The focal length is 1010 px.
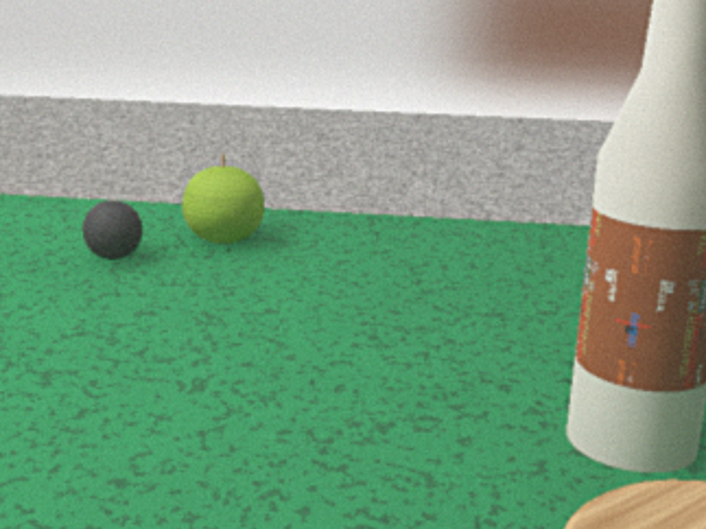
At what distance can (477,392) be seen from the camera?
0.537m

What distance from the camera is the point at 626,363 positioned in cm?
45.4

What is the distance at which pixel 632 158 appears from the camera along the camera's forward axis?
431 mm

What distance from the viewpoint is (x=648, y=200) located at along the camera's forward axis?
43.0cm

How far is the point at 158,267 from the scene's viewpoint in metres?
0.704

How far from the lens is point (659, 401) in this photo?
0.455 m

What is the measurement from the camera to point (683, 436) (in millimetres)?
465
